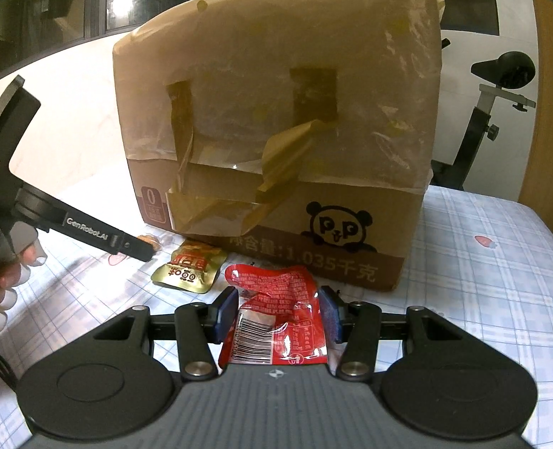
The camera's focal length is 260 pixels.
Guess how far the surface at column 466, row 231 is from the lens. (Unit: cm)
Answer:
25.9
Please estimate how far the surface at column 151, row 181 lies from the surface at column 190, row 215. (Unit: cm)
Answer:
9.2
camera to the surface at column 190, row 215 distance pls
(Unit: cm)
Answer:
20.1
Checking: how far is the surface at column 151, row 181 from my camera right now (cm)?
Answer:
25.6
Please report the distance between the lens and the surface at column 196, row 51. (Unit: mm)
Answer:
160
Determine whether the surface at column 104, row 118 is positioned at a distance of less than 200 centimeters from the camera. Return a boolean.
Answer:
True
